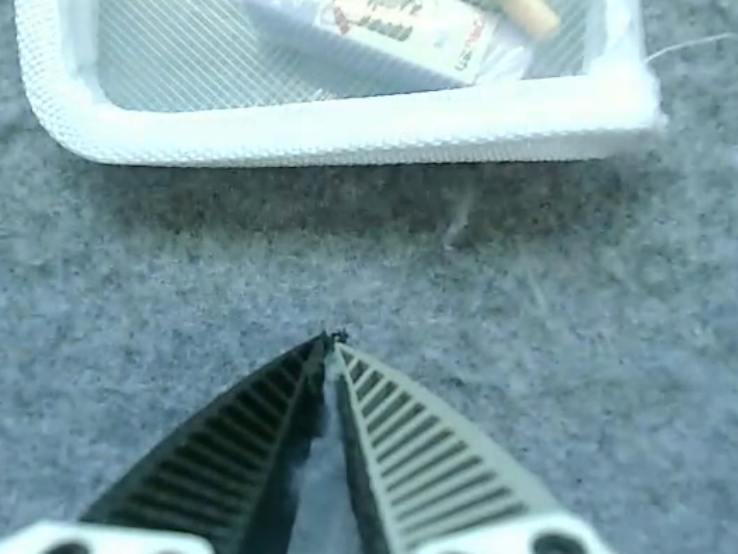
For this image, determine the depth of the point at (84, 460). (Unit: inches) -> 5.2 in from the camera.
What is the distance between the point at (613, 428) and the point at (706, 18), measured point to point (inches)? -> Roughly 3.7 in.
Is the point at (613, 428) less than 9 in away from where the picture was taken? -> yes
How far away from the viewer does the point at (690, 178) sit (inches)? -> The depth is 5.6 in.
